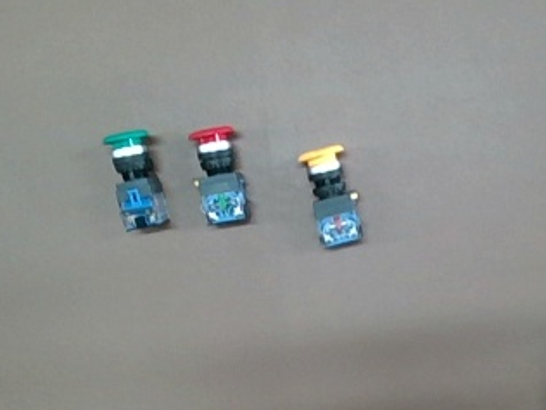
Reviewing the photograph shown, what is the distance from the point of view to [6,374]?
619 millimetres

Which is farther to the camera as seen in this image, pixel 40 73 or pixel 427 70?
pixel 40 73

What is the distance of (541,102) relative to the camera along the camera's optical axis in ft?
1.826

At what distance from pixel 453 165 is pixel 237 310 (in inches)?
8.88

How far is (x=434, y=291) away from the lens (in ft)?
1.861

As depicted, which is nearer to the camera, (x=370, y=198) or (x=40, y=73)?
(x=370, y=198)

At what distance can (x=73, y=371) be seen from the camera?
610 mm

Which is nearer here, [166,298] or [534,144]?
[534,144]

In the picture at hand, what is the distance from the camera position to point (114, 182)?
606 mm

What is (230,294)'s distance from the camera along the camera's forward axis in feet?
1.940

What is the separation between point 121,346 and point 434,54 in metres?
0.372

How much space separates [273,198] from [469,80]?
193 mm

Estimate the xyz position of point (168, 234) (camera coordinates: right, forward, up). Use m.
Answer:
(-0.090, 0.599, -0.027)

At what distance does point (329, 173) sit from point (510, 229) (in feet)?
0.536

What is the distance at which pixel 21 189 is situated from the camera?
0.617m

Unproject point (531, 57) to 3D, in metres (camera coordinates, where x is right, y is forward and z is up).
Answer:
(0.216, 0.558, 0.123)

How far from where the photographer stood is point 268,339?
1.923 feet

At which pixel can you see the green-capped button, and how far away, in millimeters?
(135, 184), 568 millimeters
